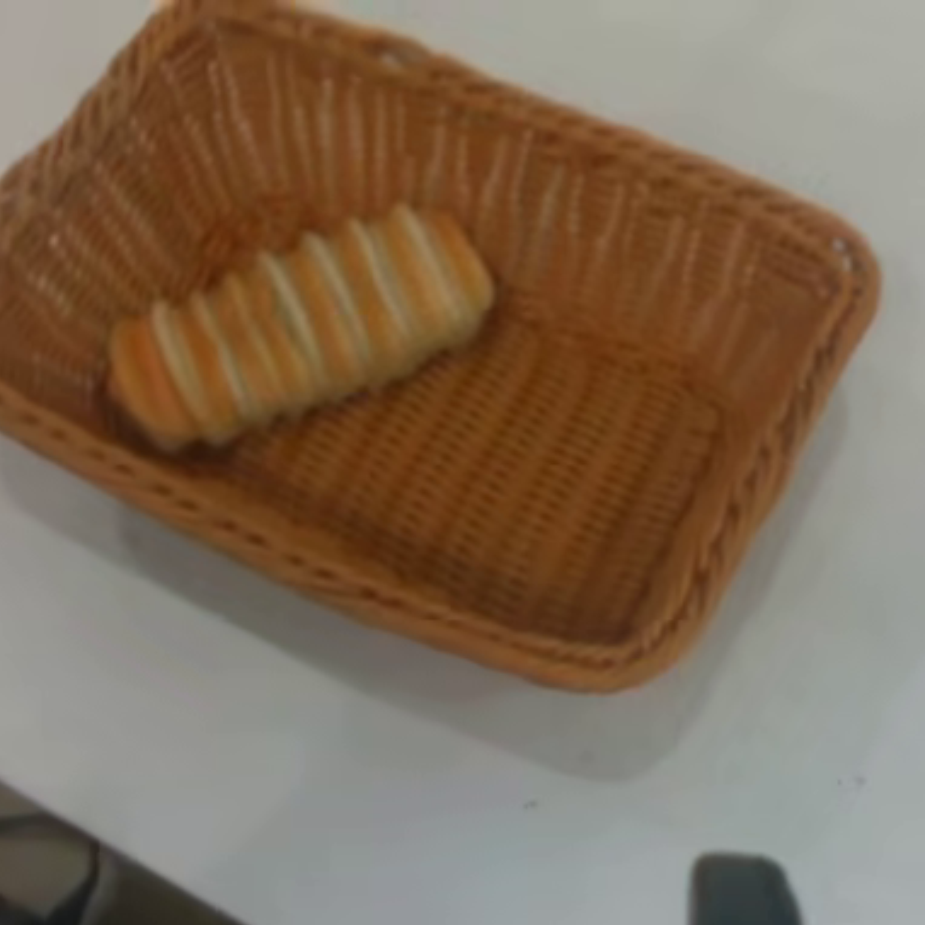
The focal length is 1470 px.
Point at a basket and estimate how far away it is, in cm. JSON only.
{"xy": [771, 485], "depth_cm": 46.2}
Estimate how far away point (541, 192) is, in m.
0.56
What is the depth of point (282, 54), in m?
0.56
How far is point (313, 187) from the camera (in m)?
0.60
